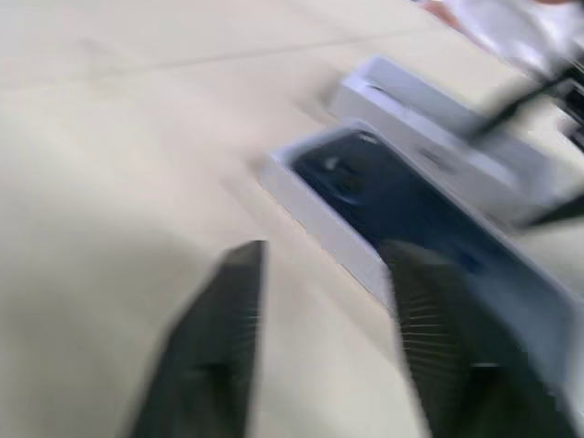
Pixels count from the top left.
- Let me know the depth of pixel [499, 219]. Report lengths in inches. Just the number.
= 9.4
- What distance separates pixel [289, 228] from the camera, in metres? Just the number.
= 0.172
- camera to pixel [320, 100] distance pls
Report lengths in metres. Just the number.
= 0.263
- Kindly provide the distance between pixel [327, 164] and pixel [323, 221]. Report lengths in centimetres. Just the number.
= 3.6
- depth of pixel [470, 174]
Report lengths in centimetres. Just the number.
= 24.5
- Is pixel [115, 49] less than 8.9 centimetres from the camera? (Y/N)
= N.
